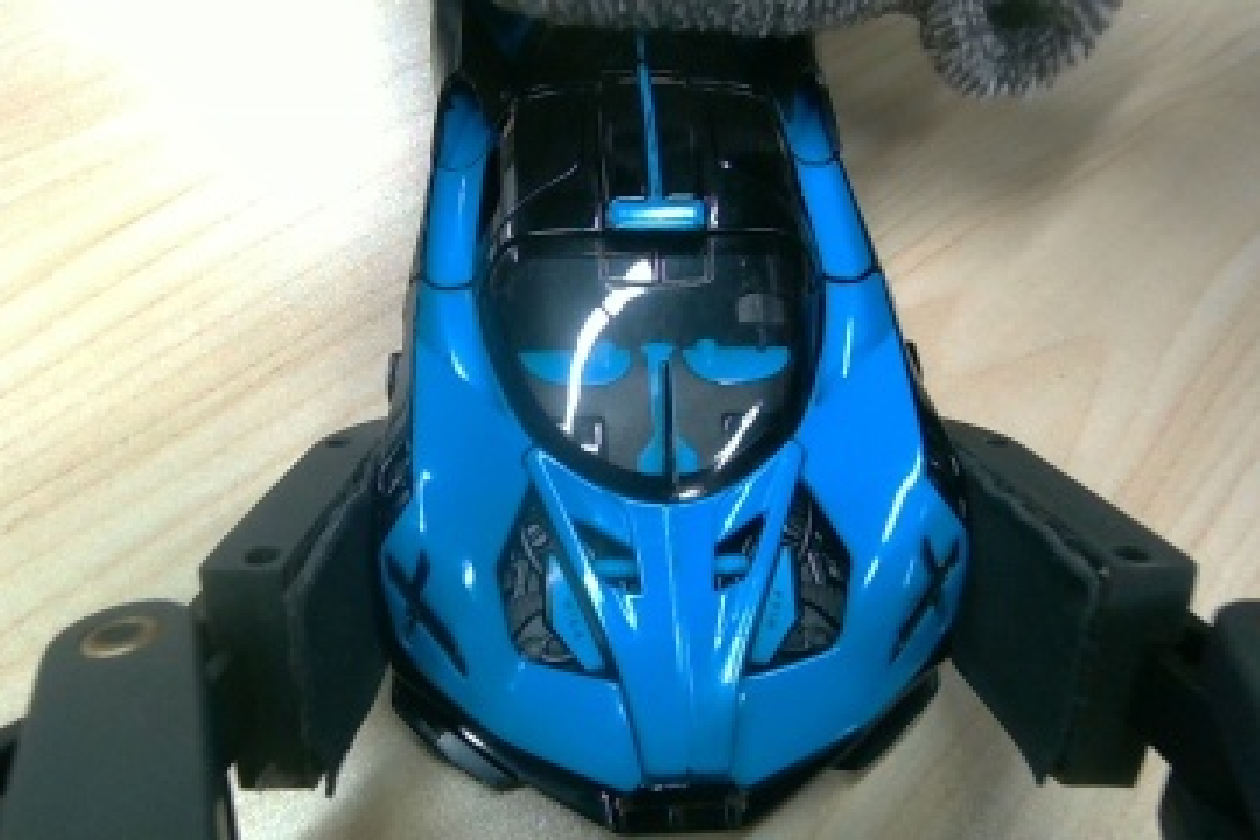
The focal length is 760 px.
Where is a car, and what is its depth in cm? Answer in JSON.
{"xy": [670, 519], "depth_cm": 7.6}
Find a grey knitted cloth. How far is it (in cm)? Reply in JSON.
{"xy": [999, 43], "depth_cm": 11.9}
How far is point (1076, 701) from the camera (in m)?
0.065
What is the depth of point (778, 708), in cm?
8.0
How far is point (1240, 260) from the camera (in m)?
0.136
